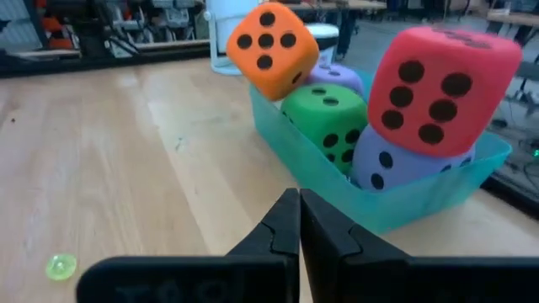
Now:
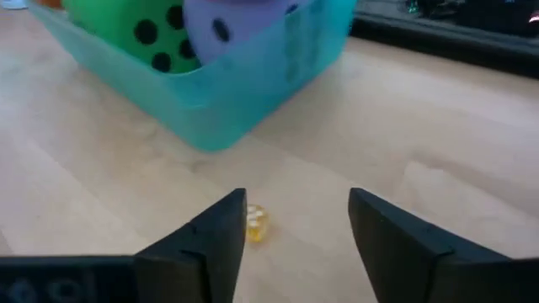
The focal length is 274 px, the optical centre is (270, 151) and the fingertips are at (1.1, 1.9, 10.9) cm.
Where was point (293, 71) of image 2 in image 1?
[427, 204]
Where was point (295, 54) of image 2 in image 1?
[434, 194]
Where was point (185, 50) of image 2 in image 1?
[346, 156]
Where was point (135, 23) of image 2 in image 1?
[328, 133]
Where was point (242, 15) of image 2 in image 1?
[408, 160]
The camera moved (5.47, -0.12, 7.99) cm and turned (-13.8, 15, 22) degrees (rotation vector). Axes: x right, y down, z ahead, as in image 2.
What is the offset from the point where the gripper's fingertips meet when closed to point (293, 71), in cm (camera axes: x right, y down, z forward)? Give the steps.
Match in image 1: (427, 204)
Lens distortion: small
Corrected for the turn = (427, 204) rotated by (13.8, -15, -22) degrees = (340, 93)
Shift in x = 340 - 293 = 47 px
Pixels from centre = 340 - 270 = 70 px
Depth = (focal length · move right - pixels from centre · move ahead) / shift = (274 · 5.47 - 70 · 7.99) / 47 = (1498.78 - 559.3) / 47 = 939.48 / 47 = 20.0 cm
Right of the camera = (x - centre x) · depth / focal length = (293 - 270) · 20.0 / 274 = 1.7 cm
Down from the camera = (y - centre y) · depth / focal length = (71 - 151) · 20.0 / 274 = -5.8 cm
Offset = (right, down, depth) - fingertips = (1.7, -5.8, 20.0) - (1.1, 1.9, 10.9) = (0.6, -7.7, 9.1) cm
Between the fingers? no
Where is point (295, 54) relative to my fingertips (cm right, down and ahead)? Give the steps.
Match in image 1: (434, 194)
Lens distortion: small
Corrected for the turn = (434, 194) rotated by (13.8, -15, -22) degrees = (343, 82)
Shift in x = 343 - 295 = 48 px
Pixels from centre = 343 - 270 = 73 px
Depth = (focal length · move right - pixels from centre · move ahead) / shift = (274 · 5.47 - 73 · 7.99) / 48 = (1498.78 - 583.27) / 48 = 915.51 / 48 = 19.1 cm
Right of the camera = (x - centre x) · depth / focal length = (295 - 270) · 19.1 / 274 = 1.7 cm
Down from the camera = (y - centre y) · depth / focal length = (54 - 151) · 19.1 / 274 = -6.8 cm
Offset = (right, down, depth) - fingertips = (1.7, -6.8, 19.1) - (1.1, 1.9, 10.9) = (0.6, -8.7, 8.2) cm
Between the fingers? no
